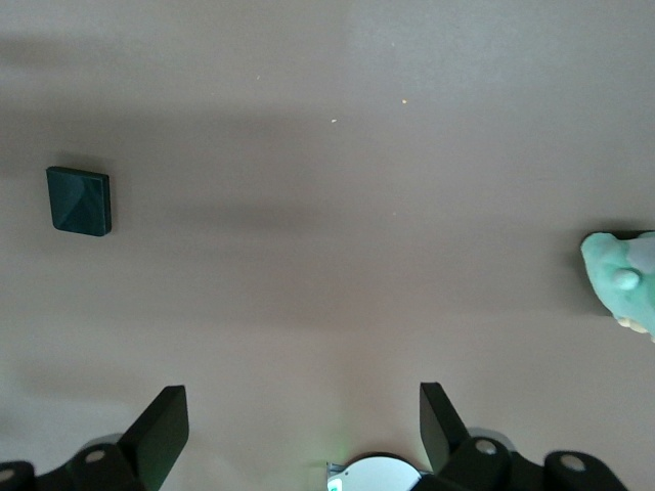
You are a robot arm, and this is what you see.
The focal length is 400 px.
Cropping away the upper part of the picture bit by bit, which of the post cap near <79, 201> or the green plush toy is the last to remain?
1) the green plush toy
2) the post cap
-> 1
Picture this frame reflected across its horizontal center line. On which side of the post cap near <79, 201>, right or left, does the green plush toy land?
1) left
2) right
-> 2
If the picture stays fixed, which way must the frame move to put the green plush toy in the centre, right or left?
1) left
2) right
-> 2
